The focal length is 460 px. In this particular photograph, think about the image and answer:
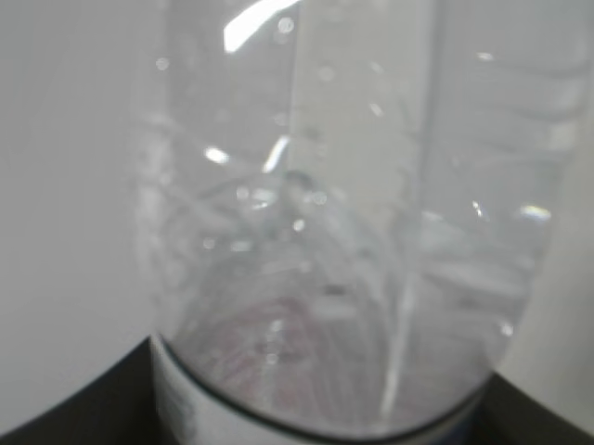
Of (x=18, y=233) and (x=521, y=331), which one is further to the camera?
(x=18, y=233)

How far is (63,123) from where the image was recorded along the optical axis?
330mm

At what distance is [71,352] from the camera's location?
311 mm

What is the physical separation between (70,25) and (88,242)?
0.16 meters

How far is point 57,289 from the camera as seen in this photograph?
12.37 inches

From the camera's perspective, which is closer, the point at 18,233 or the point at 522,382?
the point at 522,382

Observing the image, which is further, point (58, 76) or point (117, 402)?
point (58, 76)

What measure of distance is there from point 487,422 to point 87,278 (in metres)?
0.30

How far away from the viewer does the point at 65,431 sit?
0.218ft

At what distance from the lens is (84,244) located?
32.2 centimetres

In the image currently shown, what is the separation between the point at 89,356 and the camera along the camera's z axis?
313 millimetres

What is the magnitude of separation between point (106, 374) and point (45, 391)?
0.27 m

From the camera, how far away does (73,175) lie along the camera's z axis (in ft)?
1.07

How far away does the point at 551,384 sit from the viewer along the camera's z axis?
257 millimetres

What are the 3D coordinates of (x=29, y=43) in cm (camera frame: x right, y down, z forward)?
(-19.3, -11.8, 33.2)

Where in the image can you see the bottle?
(352, 232)

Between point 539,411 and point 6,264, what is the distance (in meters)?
0.33

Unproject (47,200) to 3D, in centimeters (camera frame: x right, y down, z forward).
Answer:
(-17.4, -0.4, 32.1)
